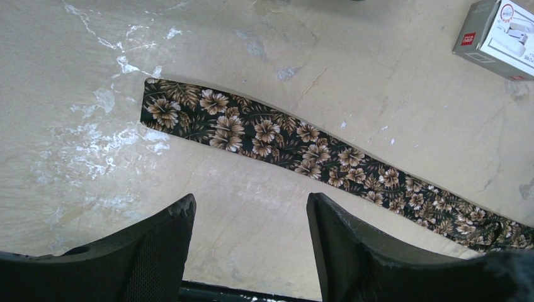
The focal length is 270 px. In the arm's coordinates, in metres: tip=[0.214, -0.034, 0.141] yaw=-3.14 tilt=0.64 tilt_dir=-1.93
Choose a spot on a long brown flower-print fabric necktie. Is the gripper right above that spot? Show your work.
Long brown flower-print fabric necktie: pixel (206, 116)
Where the gripper would land: (228, 149)
Error right in the image ≈ -0.020 m
Error up in the image ≈ 0.034 m
Image right, in the arm's axes = (cos(yaw), sin(yaw)) = (cos(-3.14), sin(-3.14)) = (-1.000, -0.002)
Image up, in the arm's axes = (-sin(yaw), cos(yaw)) = (0.002, -1.000)
Move = error right · image right + error up · image up = -0.020 · (-1.000, -0.002) + 0.034 · (0.002, -1.000) = (0.020, -0.034) m
New position = tip + move = (0.214, -0.034) + (0.020, -0.034) = (0.234, -0.068) m
Length of the move = √(0.020² + (-0.034)²) = 0.039 m
Lined up (within 0.02 m)? 0.039 ≥ 0.02, so no
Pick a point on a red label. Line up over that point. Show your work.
Red label: pixel (470, 36)
Where the gripper would land: (228, 149)
Error right in the image ≈ 0.262 m
Error up in the image ≈ 0.118 m
Image right, in the arm's axes = (cos(yaw), sin(yaw)) = (cos(-3.14), sin(-3.14)) = (-1.000, -0.002)
Image up, in the arm's axes = (-sin(yaw), cos(yaw)) = (0.002, -1.000)
Move = error right · image right + error up · image up = 0.262 · (-1.000, -0.002) + 0.118 · (0.002, -1.000) = (-0.262, -0.119) m
New position = tip + move = (0.214, -0.034) + (-0.262, -0.119) = (-0.048, -0.153) m
Length of the move = √((-0.262)² + (-0.119)²) = 0.288 m
Lined up already (within 0.02 m)? 0.288 ≥ 0.02, so no
